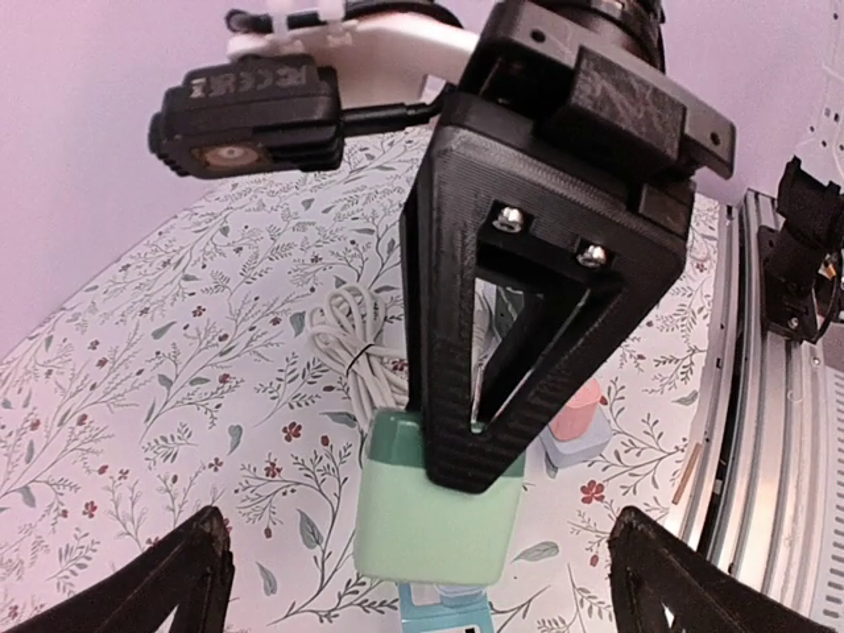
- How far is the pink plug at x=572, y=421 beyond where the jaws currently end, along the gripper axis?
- Estimated 14.6 cm.
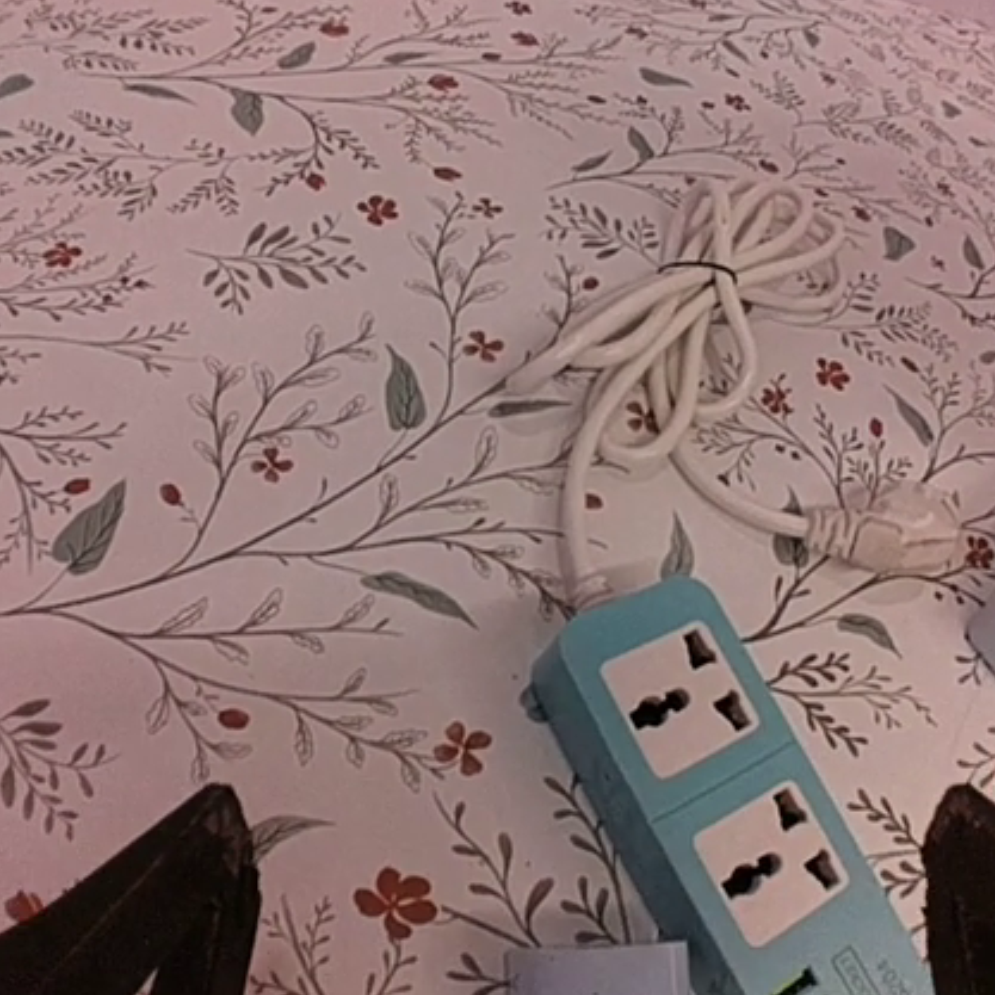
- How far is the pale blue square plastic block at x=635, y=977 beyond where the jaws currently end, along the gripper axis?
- Estimated 2.9 cm.
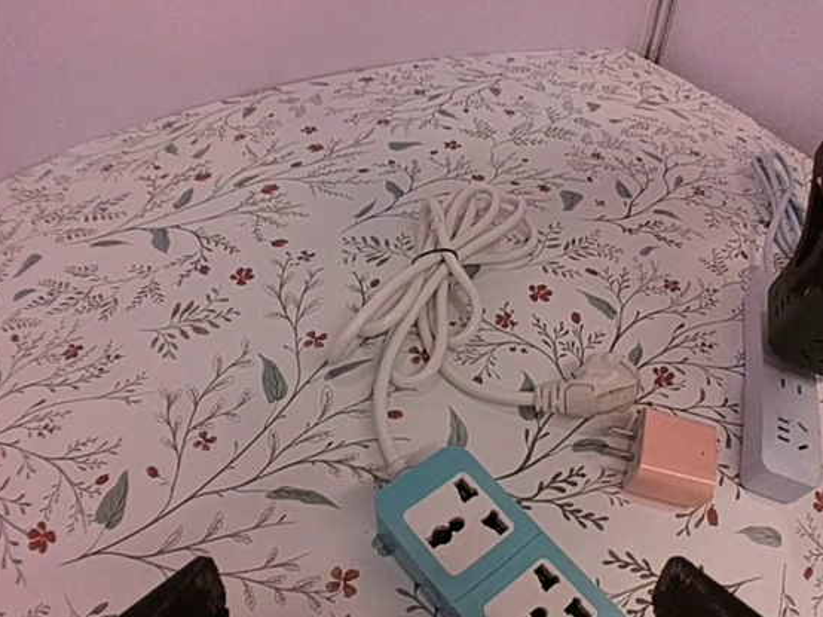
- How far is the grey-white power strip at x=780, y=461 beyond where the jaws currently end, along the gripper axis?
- Estimated 10.9 cm.
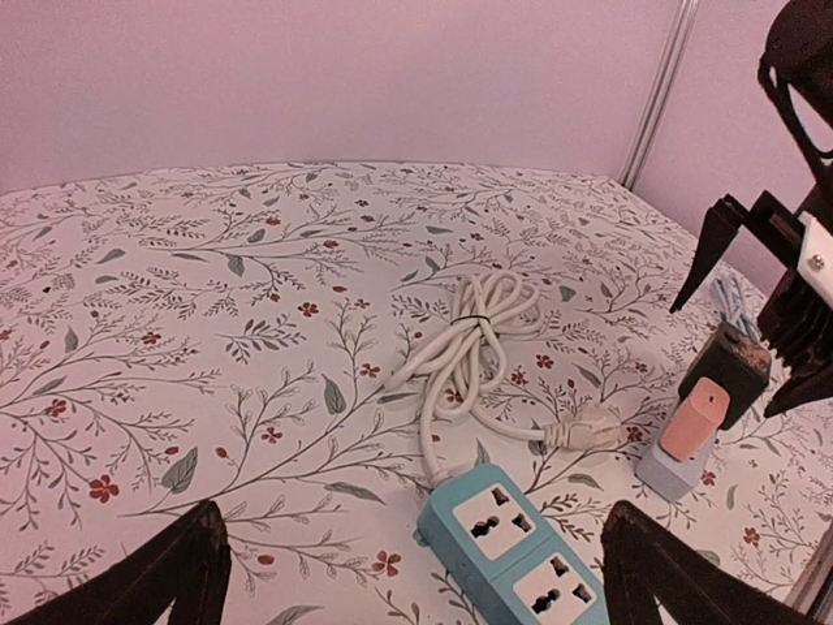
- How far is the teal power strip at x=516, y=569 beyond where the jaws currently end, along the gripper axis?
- Estimated 5.1 cm.
